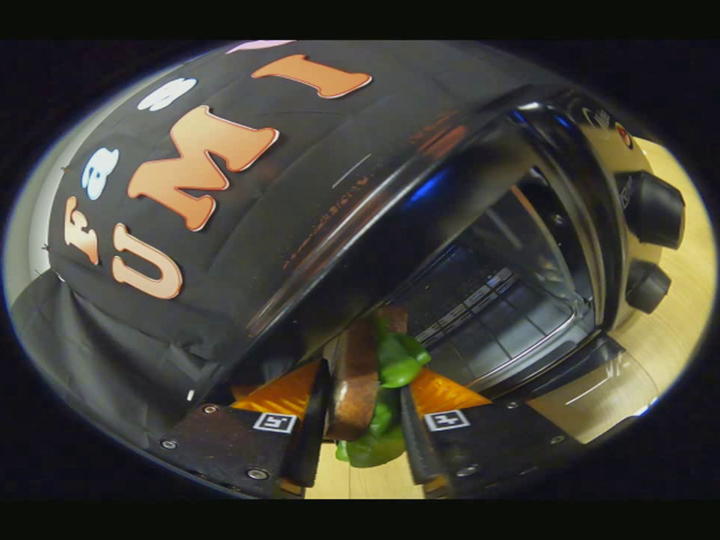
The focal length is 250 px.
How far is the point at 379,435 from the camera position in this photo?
0.09 m

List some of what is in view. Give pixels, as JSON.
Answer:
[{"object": "open toaster oven", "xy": [511, 248]}, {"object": "sandwich", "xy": [369, 374]}]

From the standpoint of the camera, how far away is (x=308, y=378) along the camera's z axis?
0.11m

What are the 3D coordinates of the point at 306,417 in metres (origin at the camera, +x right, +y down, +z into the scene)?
(-0.022, 0.068, 0.080)

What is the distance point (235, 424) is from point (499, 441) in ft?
0.29

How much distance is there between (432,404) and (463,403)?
0.01 metres

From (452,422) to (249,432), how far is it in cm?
7.0

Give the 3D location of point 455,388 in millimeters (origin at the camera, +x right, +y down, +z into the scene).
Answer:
(45, 63, 96)

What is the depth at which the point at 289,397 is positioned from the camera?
94mm

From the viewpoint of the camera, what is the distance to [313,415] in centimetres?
8.5

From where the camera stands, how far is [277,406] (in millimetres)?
86

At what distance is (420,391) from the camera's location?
9.7cm

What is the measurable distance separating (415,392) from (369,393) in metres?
0.02

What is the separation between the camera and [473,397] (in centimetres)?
8.6

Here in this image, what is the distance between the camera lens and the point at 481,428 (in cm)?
5.8
